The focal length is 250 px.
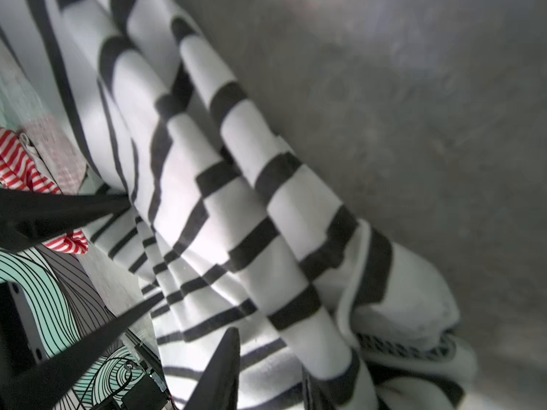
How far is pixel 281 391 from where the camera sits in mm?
103

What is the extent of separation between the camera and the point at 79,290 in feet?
1.982

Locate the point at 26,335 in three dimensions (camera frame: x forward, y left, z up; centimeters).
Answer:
(13.7, 13.9, -6.9)

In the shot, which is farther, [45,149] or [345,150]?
[45,149]

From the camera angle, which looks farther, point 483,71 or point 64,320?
point 64,320

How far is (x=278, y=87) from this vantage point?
0.065 meters

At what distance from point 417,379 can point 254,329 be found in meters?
0.059

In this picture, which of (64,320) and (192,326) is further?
(64,320)

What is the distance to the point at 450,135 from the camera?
0.049 m

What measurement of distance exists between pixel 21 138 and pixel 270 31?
42.7 centimetres

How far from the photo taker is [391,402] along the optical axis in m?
0.070

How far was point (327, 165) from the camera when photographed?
0.068m

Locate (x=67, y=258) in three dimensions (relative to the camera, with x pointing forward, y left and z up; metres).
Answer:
(0.582, 0.494, -0.120)

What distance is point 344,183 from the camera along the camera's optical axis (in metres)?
0.068

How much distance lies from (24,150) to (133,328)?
30.2 centimetres

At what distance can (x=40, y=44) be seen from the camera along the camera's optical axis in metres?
0.075

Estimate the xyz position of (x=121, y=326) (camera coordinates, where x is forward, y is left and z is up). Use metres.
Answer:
(0.142, 0.088, -0.066)

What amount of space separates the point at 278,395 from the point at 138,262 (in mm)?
120

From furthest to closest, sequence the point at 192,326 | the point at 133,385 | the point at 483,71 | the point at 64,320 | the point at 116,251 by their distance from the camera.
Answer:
the point at 64,320 > the point at 116,251 > the point at 192,326 > the point at 133,385 > the point at 483,71

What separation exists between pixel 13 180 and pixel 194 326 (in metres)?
0.354

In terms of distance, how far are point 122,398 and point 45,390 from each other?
0.205 feet

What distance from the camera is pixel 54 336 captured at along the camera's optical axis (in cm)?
57.8

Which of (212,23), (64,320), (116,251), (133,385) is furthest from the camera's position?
(64,320)
